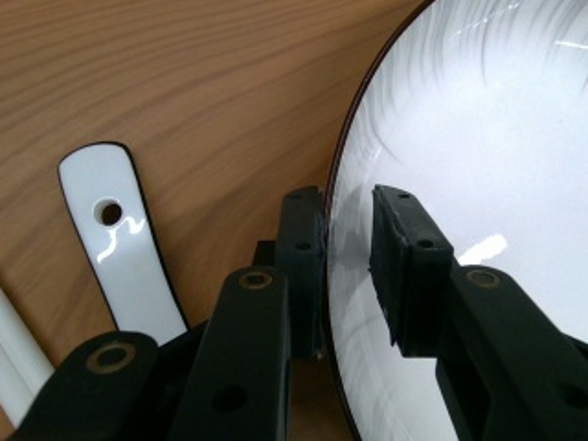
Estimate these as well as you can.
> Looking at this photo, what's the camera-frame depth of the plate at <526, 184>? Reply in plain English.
The photo places the plate at <526, 184> at a depth of 12.5 centimeters.
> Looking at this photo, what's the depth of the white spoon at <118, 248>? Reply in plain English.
The photo places the white spoon at <118, 248> at a depth of 9.5 centimeters.
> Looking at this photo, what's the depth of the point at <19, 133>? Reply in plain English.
The photo places the point at <19, 133> at a depth of 10.2 centimeters.
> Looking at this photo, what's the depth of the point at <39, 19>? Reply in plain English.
The photo places the point at <39, 19> at a depth of 10.5 centimeters.
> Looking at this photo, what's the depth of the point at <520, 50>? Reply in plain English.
The photo places the point at <520, 50> at a depth of 12.0 centimeters.
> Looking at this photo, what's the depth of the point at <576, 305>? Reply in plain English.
The photo places the point at <576, 305> at a depth of 13.0 centimeters.
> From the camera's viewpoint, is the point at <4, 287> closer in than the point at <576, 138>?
Yep.
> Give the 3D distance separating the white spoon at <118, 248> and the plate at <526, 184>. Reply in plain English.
Measured in 3D, the distance from the white spoon at <118, 248> to the plate at <526, 184> is 12.1 centimeters.
